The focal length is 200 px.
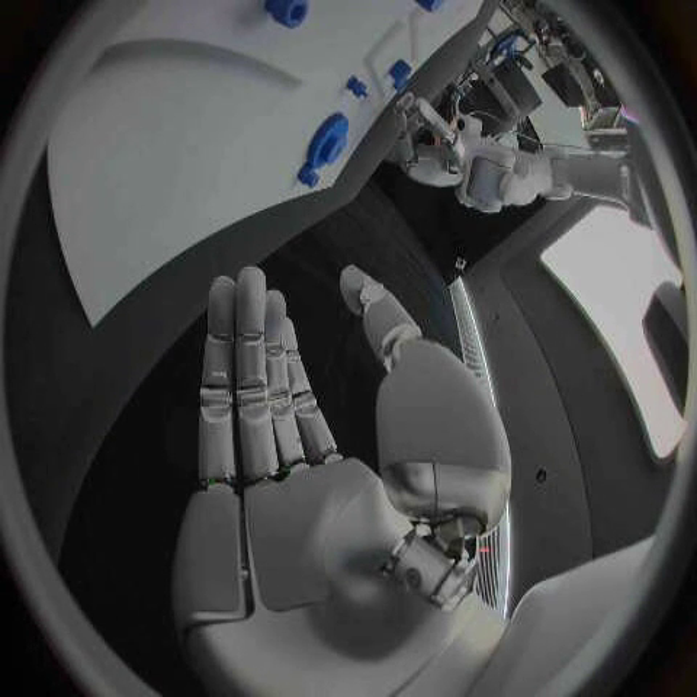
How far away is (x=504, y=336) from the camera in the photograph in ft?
4.220

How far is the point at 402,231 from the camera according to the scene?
160.9 cm

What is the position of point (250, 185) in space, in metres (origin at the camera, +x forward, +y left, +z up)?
(0.133, 0.079, 0.111)

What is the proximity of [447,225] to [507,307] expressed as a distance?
90.0 centimetres

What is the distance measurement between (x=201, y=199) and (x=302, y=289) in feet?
2.090

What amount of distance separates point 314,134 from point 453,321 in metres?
1.896

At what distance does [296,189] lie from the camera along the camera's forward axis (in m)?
0.209

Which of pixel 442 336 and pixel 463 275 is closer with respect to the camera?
pixel 442 336

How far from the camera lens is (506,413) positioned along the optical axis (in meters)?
1.063

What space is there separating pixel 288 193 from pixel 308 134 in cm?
6.7

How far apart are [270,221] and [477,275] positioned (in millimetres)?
2284

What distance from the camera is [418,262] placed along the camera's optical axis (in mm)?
1589

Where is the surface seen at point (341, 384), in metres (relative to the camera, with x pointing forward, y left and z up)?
(0.693, 0.003, -0.106)

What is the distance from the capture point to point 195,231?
11.0 centimetres

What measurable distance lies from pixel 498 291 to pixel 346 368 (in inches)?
67.73

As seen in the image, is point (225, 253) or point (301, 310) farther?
point (301, 310)

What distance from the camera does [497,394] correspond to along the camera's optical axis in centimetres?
117.4

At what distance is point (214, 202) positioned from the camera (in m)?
0.110

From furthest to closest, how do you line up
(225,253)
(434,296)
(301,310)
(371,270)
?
(434,296)
(371,270)
(301,310)
(225,253)

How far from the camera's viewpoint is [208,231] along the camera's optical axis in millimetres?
124

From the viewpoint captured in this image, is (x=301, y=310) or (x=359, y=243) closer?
(x=301, y=310)

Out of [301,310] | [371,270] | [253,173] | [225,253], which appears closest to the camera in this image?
[253,173]

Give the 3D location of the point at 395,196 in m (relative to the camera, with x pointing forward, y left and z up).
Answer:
(1.691, -0.529, 1.208)
